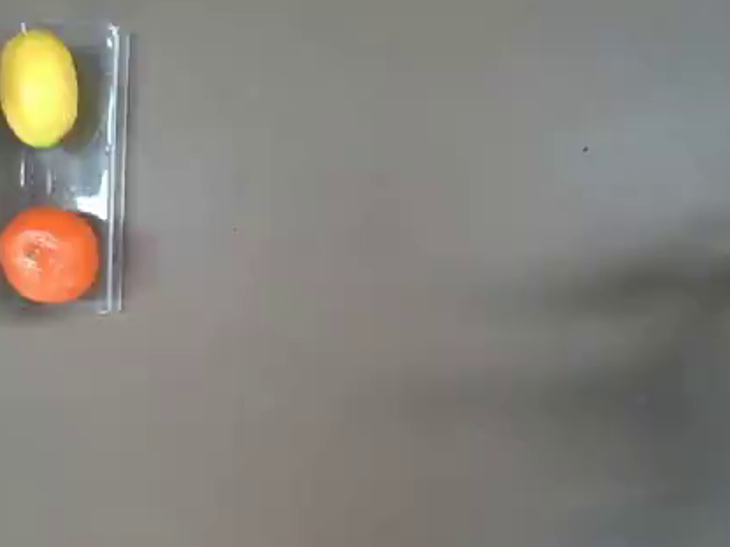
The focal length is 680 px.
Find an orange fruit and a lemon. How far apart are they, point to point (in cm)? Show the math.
Orange fruit: at (51, 255), depth ≈ 50.8 cm
Lemon: at (41, 90), depth ≈ 48.5 cm
Gap in the image plane ≈ 11.5 cm
Depth gap = 50.8 - 48.5 = 2.3 cm
Distance = √(gap in the image plane² + depth gap²) = √(11.5² + 2.3²) = 11.7 cm
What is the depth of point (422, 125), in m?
0.551
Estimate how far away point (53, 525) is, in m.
0.637
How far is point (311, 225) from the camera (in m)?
0.571
